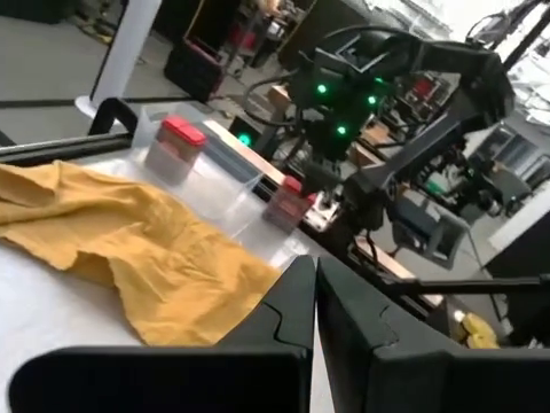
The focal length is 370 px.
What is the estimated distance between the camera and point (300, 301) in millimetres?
74

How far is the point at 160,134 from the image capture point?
558 mm

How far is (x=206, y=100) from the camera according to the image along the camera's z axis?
11.840ft

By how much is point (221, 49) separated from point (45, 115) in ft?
6.56

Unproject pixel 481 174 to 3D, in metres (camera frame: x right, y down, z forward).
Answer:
(0.935, -0.142, 1.649)

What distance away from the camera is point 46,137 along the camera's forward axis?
1.92 meters

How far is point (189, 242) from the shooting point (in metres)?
0.47

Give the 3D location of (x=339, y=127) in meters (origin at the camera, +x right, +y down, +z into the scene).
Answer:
(0.092, -0.112, 0.528)

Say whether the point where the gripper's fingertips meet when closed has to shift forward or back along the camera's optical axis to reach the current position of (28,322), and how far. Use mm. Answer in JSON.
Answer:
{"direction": "forward", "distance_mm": 201}

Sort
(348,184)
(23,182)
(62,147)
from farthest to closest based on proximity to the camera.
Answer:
(348,184) > (62,147) > (23,182)

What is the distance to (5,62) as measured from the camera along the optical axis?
2.27 metres

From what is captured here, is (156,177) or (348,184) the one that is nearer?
(156,177)

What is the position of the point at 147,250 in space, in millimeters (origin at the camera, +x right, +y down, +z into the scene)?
(-143, 50, 419)

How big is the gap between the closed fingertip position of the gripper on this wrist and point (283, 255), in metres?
0.51

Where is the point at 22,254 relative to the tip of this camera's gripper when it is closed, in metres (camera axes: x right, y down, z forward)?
(-0.253, 0.025, 0.246)

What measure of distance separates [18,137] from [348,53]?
6.156 feet

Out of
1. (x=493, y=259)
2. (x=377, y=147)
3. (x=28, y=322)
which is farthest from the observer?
(x=493, y=259)

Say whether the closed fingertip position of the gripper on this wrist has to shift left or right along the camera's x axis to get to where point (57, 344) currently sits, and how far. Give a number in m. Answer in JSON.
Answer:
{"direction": "left", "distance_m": 0.193}

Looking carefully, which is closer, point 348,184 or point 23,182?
point 23,182

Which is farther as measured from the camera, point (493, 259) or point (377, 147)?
point (493, 259)

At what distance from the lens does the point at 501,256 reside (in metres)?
3.81

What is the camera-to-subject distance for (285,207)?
25.46 inches

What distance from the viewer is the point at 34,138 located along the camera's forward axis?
73.76 inches

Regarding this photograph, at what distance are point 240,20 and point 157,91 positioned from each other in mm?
1164

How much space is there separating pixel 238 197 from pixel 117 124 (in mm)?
238

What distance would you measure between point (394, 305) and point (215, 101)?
393.1cm

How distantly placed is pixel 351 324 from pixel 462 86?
2.178 ft
